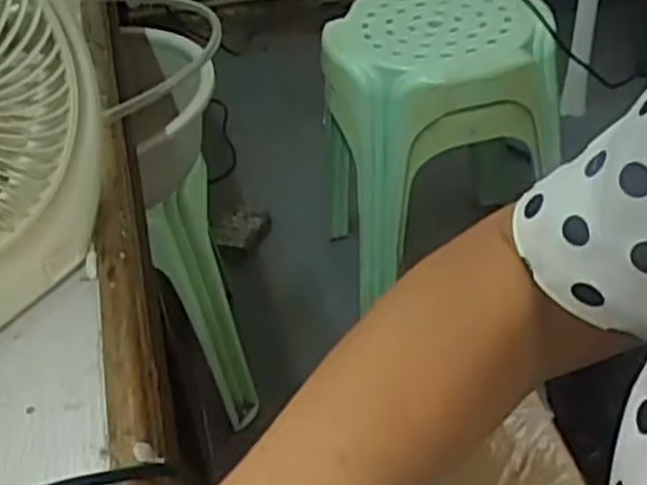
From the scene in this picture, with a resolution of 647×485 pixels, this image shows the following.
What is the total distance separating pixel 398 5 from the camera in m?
1.06

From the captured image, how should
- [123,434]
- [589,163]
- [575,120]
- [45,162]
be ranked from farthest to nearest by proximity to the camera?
[575,120], [45,162], [123,434], [589,163]

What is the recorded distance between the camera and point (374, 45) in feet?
3.39

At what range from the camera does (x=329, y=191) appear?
145.4 cm

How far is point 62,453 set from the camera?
38.3 cm

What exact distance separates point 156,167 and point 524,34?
1.536 ft

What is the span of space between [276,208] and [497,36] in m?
0.60

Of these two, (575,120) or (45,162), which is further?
(575,120)

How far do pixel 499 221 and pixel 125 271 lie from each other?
23.2cm

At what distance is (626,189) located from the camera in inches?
10.38

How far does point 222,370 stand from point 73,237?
0.77m

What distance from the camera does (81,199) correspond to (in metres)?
0.47

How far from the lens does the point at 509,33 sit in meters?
0.99

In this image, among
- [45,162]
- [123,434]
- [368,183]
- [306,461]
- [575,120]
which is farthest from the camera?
[575,120]

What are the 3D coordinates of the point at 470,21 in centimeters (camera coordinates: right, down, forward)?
(18.2, -27.6, 101.8)

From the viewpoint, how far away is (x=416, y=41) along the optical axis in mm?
1032

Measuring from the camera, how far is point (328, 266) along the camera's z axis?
5.055 feet

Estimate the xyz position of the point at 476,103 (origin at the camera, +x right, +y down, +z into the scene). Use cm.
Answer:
(18.2, -16.7, 98.3)

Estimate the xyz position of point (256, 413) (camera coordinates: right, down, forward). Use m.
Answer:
(-0.104, 0.259, 1.244)

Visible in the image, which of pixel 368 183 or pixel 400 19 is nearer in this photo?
pixel 400 19

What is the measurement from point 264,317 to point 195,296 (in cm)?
45.0

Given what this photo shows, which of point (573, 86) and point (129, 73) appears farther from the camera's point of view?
point (573, 86)

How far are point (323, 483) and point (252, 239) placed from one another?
1.28 m
